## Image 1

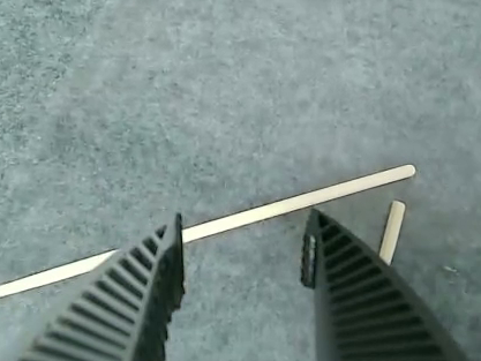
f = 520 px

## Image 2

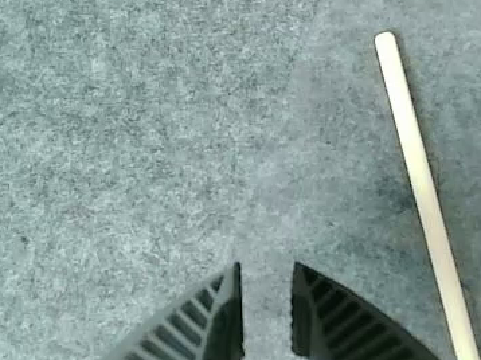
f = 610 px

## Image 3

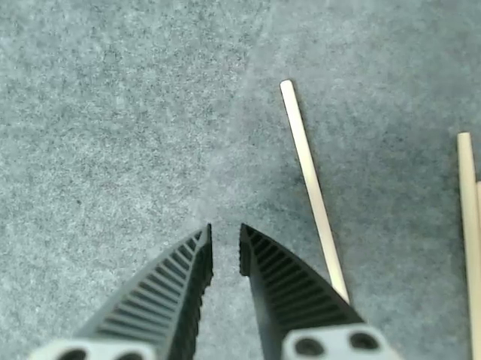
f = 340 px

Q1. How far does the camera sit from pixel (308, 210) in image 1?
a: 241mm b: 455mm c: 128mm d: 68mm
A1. a: 241mm

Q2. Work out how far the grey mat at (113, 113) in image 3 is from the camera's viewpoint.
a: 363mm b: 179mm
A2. b: 179mm

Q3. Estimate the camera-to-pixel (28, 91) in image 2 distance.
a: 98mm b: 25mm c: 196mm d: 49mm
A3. c: 196mm

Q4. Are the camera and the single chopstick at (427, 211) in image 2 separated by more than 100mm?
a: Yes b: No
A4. a: Yes

